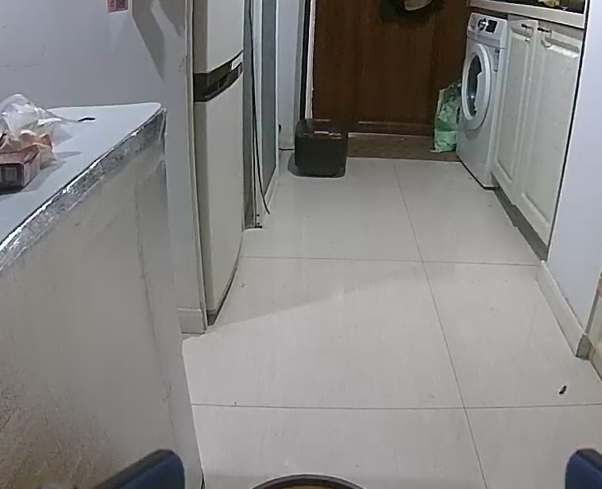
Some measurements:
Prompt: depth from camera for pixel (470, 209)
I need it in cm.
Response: 253.6 centimeters

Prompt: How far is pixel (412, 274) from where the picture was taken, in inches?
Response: 78.0 inches

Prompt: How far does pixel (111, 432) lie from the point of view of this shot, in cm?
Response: 63.8 centimeters

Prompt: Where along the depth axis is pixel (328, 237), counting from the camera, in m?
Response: 2.237 meters

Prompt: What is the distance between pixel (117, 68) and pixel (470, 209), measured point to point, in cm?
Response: 170.1 centimeters

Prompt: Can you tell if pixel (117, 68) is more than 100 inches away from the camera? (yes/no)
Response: no

